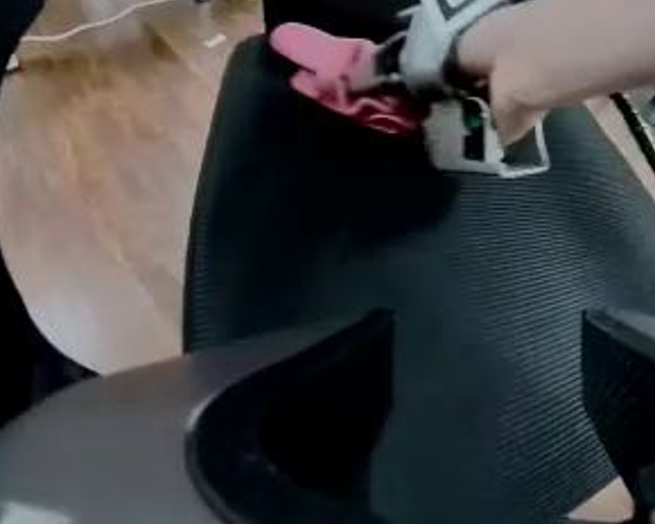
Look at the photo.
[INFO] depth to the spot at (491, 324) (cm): 22
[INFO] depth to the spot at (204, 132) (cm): 81
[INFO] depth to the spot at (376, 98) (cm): 25
